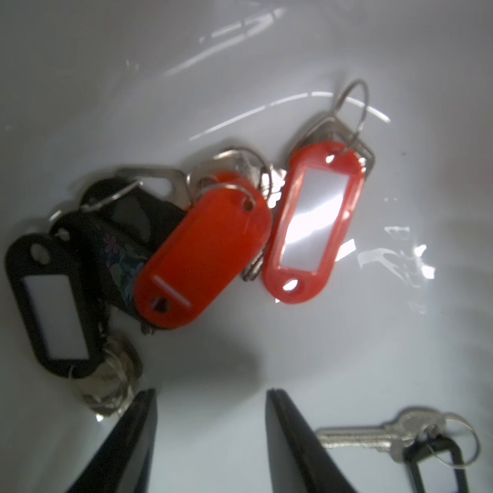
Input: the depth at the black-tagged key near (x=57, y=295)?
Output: 3.7 inches.
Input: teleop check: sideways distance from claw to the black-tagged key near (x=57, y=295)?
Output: Left by 2.2 inches.
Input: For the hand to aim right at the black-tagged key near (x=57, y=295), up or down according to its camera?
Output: Up.
